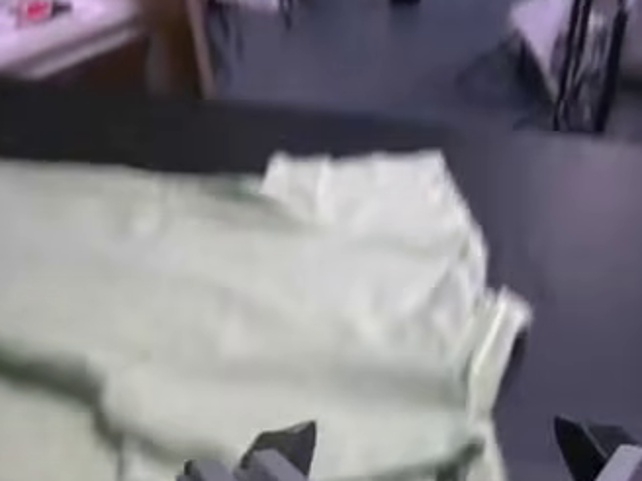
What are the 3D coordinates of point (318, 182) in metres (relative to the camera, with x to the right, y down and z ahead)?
(0.000, -0.049, 0.567)

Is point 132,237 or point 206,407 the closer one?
point 206,407

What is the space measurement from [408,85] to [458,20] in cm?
146.7

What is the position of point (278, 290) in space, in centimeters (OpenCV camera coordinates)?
(-2.6, 3.4, 43.6)

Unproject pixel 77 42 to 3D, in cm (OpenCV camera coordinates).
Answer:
(-39.0, -32.1, 113.3)

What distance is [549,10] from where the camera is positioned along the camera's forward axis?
10.188 ft

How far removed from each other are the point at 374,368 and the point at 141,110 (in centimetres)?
50.8

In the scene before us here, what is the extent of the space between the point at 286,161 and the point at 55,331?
261 millimetres

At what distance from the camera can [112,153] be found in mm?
662

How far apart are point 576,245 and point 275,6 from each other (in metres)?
4.746

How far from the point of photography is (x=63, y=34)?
3.629 ft

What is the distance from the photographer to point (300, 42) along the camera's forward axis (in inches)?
162.33

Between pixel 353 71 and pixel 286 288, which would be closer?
pixel 286 288

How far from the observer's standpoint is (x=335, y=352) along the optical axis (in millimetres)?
375

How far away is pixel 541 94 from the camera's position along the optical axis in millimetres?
3220

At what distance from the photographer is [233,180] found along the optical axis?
59.2 cm

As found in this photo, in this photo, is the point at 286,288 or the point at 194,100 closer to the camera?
the point at 286,288

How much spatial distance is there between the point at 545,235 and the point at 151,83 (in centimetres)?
111.5

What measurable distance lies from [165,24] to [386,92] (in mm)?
2033

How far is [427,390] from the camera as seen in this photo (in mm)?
344

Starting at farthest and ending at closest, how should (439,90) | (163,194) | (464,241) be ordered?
(439,90), (163,194), (464,241)

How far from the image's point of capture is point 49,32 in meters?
1.095

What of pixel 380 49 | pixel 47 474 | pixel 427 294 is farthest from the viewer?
pixel 380 49
